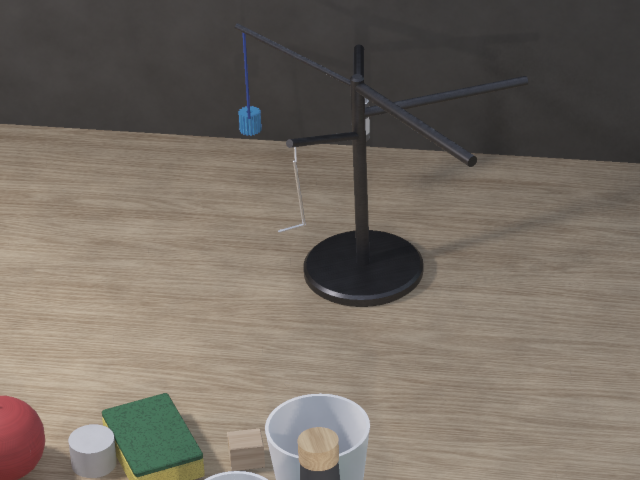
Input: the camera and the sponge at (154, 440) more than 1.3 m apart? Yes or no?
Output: Yes
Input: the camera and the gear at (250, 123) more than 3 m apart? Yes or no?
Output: No
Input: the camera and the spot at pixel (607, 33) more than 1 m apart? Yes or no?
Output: Yes
